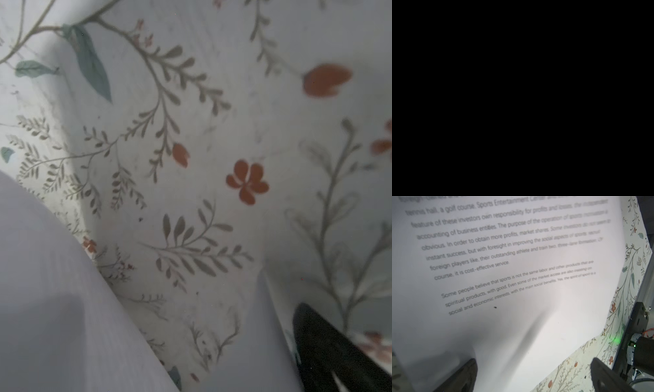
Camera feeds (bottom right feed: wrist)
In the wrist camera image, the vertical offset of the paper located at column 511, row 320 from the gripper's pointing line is 0.021 meters up.
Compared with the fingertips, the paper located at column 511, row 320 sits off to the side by 0.020 meters to the left.
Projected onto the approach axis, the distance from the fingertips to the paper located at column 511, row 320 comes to 0.028 meters.
